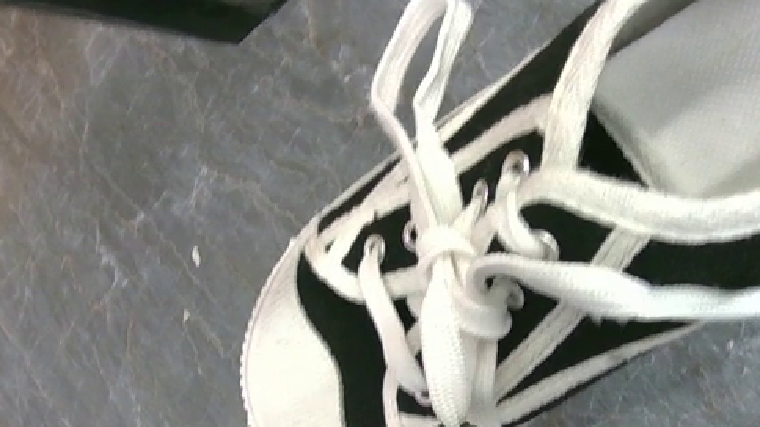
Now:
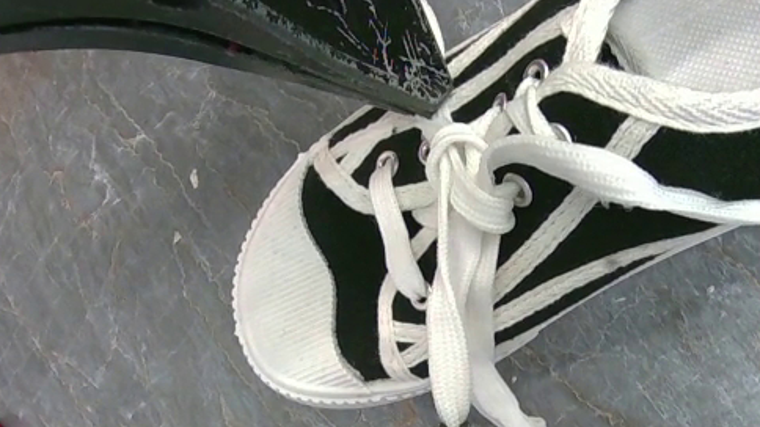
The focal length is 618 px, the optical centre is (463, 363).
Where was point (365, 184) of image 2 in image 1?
[354, 273]
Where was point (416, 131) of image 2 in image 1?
[400, 210]
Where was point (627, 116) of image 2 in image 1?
[613, 229]
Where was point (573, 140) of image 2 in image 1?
[559, 251]
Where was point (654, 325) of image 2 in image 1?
[673, 384]
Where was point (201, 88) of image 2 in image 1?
[193, 165]
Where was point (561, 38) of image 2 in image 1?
[537, 134]
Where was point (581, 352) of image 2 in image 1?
[600, 414]
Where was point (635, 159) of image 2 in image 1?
[626, 268]
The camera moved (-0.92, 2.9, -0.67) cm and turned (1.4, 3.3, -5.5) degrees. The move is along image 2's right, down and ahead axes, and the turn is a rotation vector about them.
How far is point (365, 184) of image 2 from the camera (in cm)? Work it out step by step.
In image 1: (354, 273)
Lens distortion: small
With the camera's turn undone = (354, 273) rotated by (-1.4, -3.3, 5.5) degrees = (326, 276)
Disparity in y = 276 − 184 = 92 px
Pixels from centre = 276 − 363 = -87 px
Depth = (focal length × move down − pixels from centre × move ahead) / disparity = (618 × 2.9 − (-87) × (-0.67)) / 92 = (1792.2 − 58.29) / 92 = 1733.91 / 92 = 18.8 cm
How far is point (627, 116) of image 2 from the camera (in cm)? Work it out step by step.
In image 1: (613, 229)
Lens distortion: small
With the camera's turn undone = (613, 229) rotated by (-1.4, -3.3, 5.5) degrees = (586, 259)
Disparity in y = 259 − 116 = 143 px
Pixels from centre = 259 − 363 = -104 px
Depth = (focal length × move down − pixels from centre × move ahead) / disparity = (618 × 2.9 − (-104) × (-0.67)) / 143 = (1792.2 − 69.68) / 143 = 1722.52 / 143 = 12.0 cm
